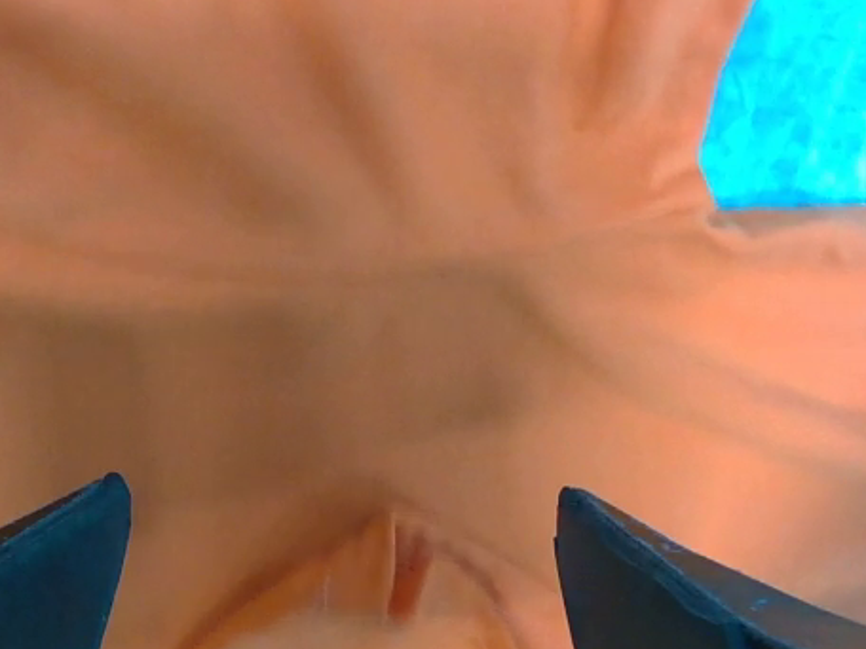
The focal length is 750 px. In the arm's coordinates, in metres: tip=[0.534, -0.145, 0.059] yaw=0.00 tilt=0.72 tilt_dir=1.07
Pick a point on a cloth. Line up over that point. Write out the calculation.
Cloth: pixel (320, 245)
Where the gripper would land: (293, 452)
Gap right in the image ≈ 0.007 m
Gap up in the image ≈ 0.049 m
Image right, in the arm's axes = (cos(yaw), sin(yaw)) = (cos(0.00), sin(0.00)) = (1.000, 0.000)
Image up, in the arm's axes = (-sin(yaw), cos(yaw)) = (0.000, 1.000)
Move = gap right · image right + gap up · image up = 0.007 · (1.000, 0.000) + 0.049 · (0.000, 1.000) = (0.007, 0.049) m
Goal = tip + move = (0.534, -0.145) + (0.007, 0.049) = (0.541, -0.096) m
Distance to move = √(0.007² + 0.049²) = 0.049 m
Lined up already (within 0.02 m)? 0.049 ≥ 0.02, so no
